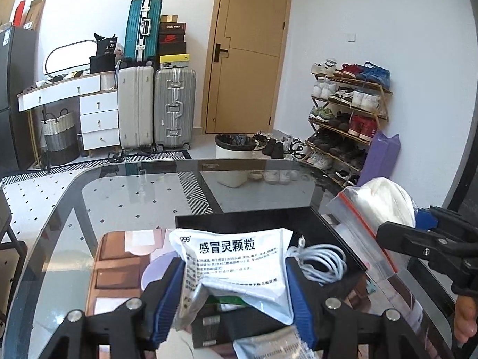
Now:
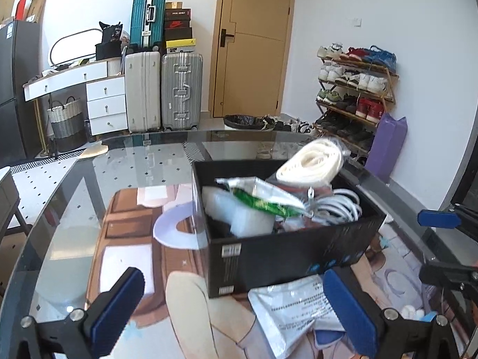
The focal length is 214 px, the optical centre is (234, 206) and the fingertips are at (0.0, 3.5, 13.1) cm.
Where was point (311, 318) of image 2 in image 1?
out of view
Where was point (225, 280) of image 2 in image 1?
[208, 337]
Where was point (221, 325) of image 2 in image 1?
out of view
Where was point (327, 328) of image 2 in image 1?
out of view
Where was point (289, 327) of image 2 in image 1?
out of view
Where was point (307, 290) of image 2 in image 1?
[289, 339]
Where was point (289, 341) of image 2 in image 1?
out of view
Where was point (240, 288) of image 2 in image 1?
[224, 339]
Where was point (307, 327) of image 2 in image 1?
out of view
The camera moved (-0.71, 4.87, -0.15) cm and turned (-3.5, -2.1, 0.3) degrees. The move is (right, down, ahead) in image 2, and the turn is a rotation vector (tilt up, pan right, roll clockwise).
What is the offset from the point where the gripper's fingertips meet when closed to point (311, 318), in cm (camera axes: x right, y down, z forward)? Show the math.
Same point in image 1: out of view, so can't triangulate
Depth ~ 15.6 cm
Right of the camera ~ 6.6 cm
Down from the camera ~ 9.5 cm
Offset = (right, down, depth) - fingertips = (6.6, 9.5, 15.6) - (0.0, 3.5, 13.1) = (6.6, 6.0, 2.5) cm
Would the fingertips close on that exact spot? no
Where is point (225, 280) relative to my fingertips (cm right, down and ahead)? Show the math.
Same point in image 1: (208, 337)
Lens distortion: too large to triangulate
Depth ~ 16.2 cm
Right of the camera ~ -0.7 cm
Down from the camera ~ 5.9 cm
Offset = (right, down, depth) - fingertips = (-0.7, 5.9, 16.2) - (0.0, 3.5, 13.1) = (-0.7, 2.4, 3.1) cm
Would the fingertips close on that exact spot? no
